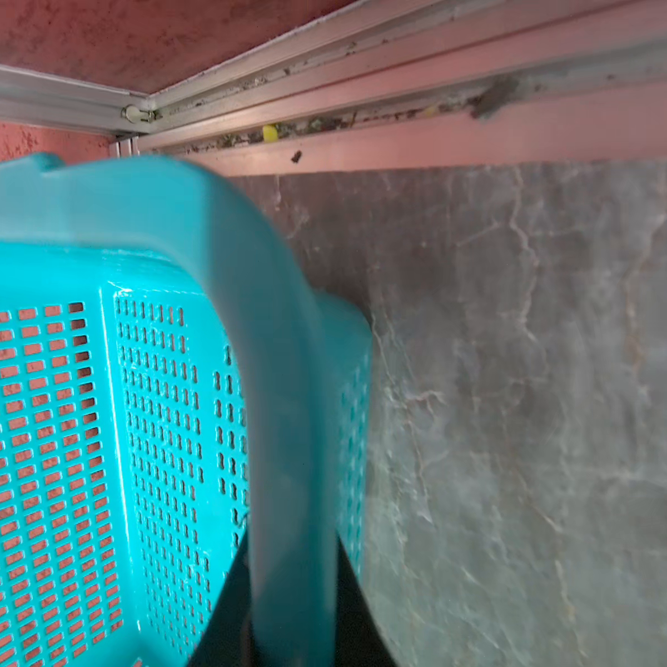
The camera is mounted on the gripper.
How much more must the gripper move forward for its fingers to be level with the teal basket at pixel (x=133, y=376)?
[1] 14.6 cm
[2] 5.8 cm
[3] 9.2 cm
[1]
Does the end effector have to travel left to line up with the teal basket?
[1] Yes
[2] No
[1]
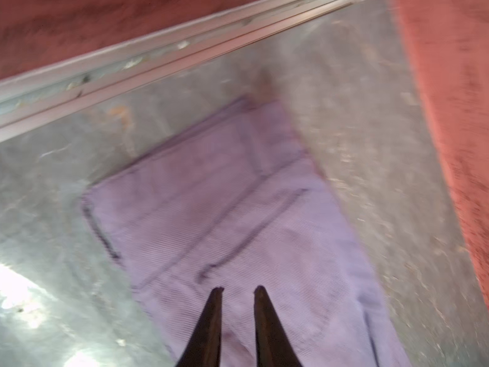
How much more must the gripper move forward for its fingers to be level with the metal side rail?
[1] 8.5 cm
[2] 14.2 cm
[2]
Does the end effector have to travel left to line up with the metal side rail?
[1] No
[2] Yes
[2]
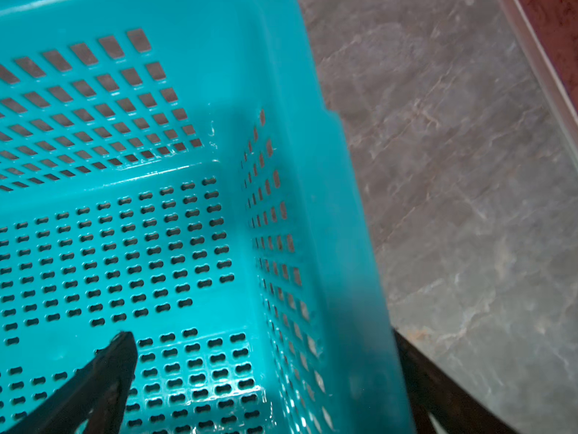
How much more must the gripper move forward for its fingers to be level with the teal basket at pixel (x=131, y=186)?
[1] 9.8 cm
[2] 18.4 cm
[1]
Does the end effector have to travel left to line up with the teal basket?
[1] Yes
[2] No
[1]
